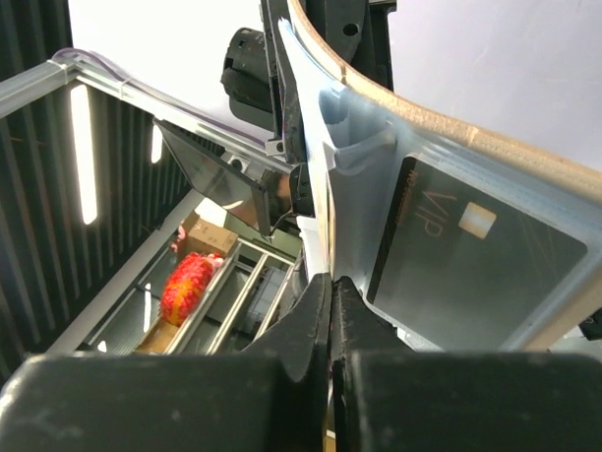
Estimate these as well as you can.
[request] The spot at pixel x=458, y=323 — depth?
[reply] It's 14.7 centimeters away.
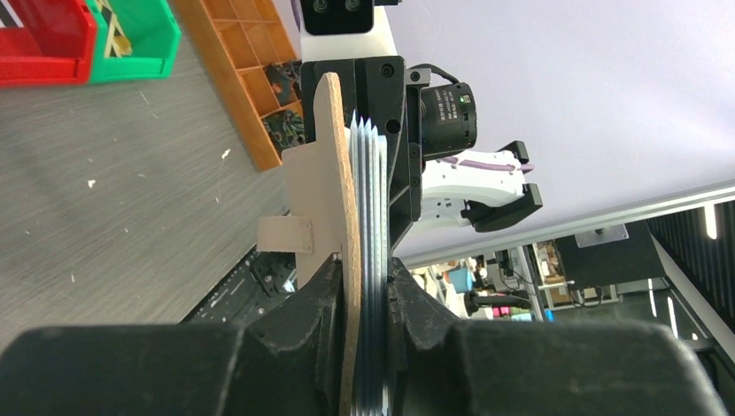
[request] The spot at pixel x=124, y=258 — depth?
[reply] It's 42.8 centimeters away.
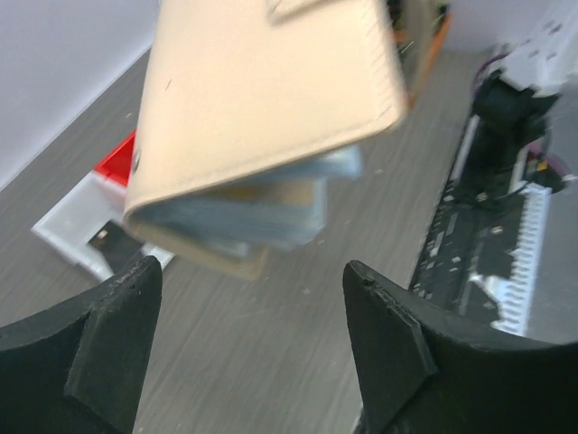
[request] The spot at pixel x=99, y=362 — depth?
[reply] It's 8.8 centimeters away.
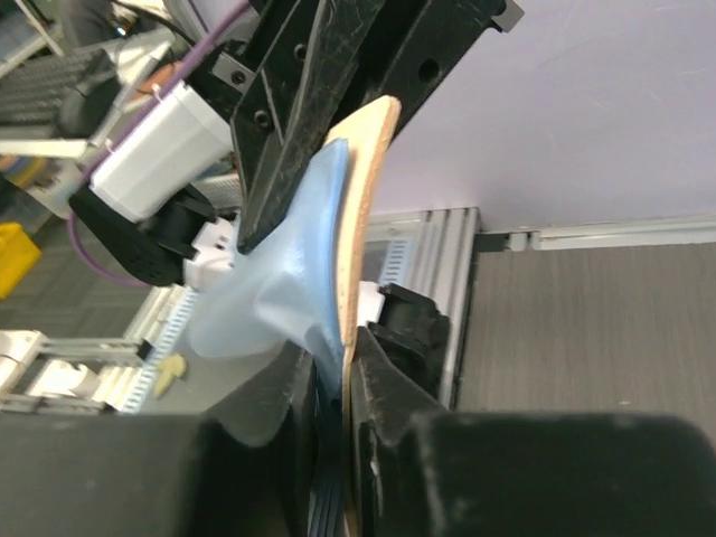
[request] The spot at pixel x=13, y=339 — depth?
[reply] It's 85.4 centimeters away.
